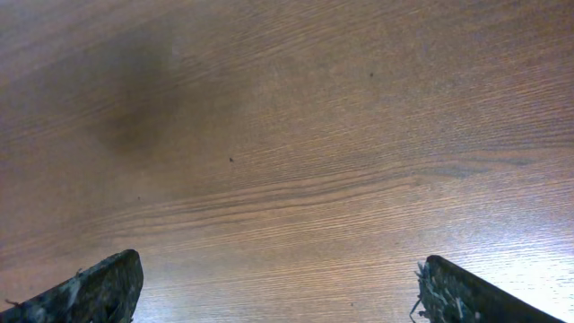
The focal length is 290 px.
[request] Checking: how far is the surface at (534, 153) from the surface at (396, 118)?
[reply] 12.4 centimeters
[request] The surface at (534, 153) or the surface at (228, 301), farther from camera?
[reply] the surface at (228, 301)
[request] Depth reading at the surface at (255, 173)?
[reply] 33.5 centimeters
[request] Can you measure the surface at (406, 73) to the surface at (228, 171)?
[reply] 22.1 centimeters
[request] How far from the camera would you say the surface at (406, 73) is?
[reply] 29.3 centimeters
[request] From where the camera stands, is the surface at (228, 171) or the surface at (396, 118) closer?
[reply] the surface at (396, 118)
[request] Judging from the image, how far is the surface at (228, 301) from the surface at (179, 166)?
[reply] 17.2 centimeters
